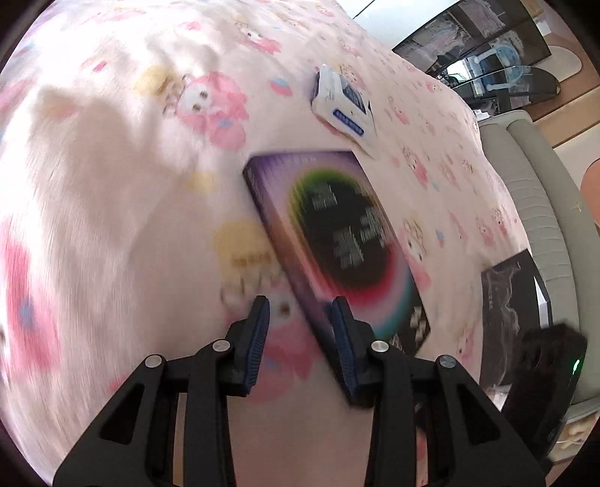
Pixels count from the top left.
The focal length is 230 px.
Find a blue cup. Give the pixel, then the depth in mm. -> I'd need a view that shows the blue cup, and this one doesn't.
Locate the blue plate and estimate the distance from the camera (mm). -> I can't see the blue plate here.
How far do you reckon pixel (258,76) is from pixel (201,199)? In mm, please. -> 158 millimetres
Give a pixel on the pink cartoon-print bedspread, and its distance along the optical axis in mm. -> (112,187), 80 millimetres
